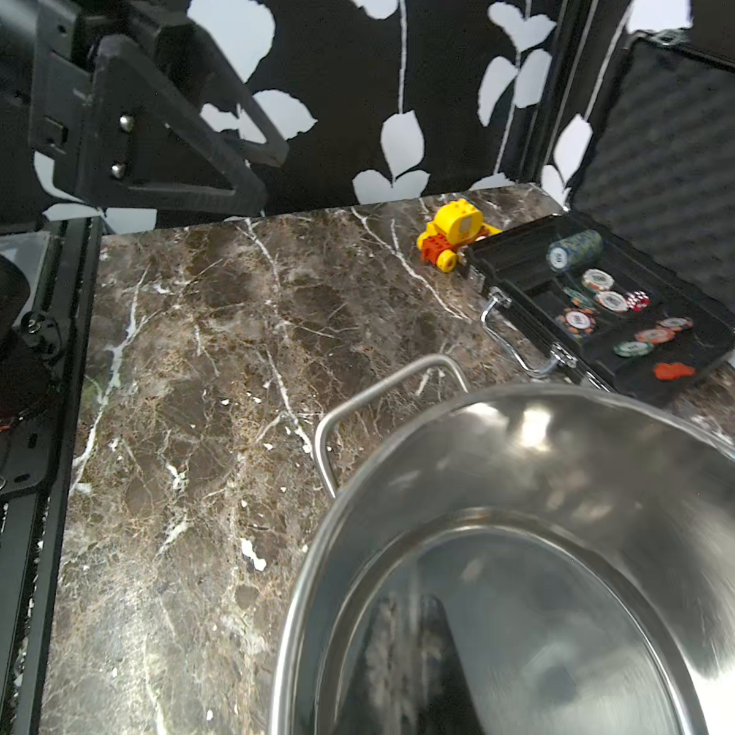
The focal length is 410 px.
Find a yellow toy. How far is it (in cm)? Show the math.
Position in the image: (458, 225)
Opposite edges: (421, 258), (480, 212)
Size in pixels = √((480 − 421)² + (258 − 212)²) = 75 px
Real size ≈ 9.6 cm
Depth = focal length × real size / size in pixels = 410 × 9.6 / 75 = 52.5 cm
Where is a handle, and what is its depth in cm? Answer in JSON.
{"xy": [560, 358], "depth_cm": 44.6}
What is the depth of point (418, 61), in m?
0.601
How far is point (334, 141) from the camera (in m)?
0.636
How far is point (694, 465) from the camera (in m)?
0.230
